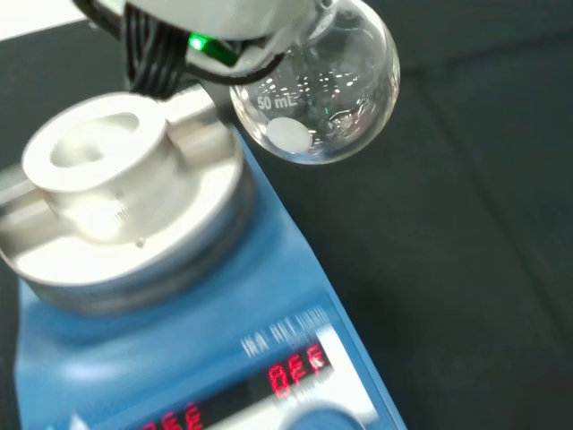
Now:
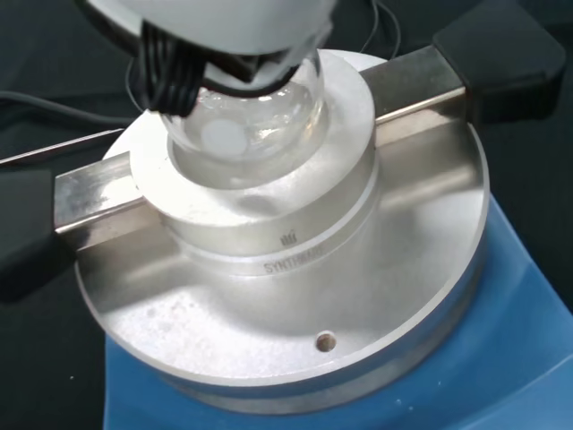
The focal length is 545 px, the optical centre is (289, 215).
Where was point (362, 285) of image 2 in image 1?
[166, 215]
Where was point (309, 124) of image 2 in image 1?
[125, 127]
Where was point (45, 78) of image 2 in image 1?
out of view
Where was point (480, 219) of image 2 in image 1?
[235, 174]
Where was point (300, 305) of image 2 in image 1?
[130, 230]
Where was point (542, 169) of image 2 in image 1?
[326, 173]
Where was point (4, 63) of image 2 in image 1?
out of view
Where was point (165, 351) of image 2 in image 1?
[48, 267]
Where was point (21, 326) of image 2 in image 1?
out of view
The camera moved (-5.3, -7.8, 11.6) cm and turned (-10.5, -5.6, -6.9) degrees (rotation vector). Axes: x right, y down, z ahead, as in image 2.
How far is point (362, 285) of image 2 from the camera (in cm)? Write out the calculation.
In image 1: (166, 215)
Lens distortion: small
Without the rotation = (166, 215) rotated by (10.5, 5.6, 6.9) degrees = (226, 103)
Shift in y = 103 - 285 = -182 px
Pixels from centre = 103 - 215 = -112 px
Depth = (focal length · move down - pixels from centre · move ahead) / shift = (545 · (-7.8) - (-112) · 11.6) / (-182) = (-4251 - (-1299.2)) / (-182) = -2951.8 / (-182) = 16.2 cm
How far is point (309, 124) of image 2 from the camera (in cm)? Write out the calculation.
In image 1: (125, 127)
Lens distortion: small
Without the rotation = (125, 127) rotated by (10.5, 5.6, 6.9) degrees = (193, 7)
Shift in y = 7 - 124 = -117 px
Pixels from centre = 7 - 215 = -208 px
Depth = (focal length · move down - pixels from centre · move ahead) / shift = (545 · (-7.8) - (-208) · 11.6) / (-117) = (-4251 - (-2412.8)) / (-117) = -1838.2 / (-117) = 15.7 cm
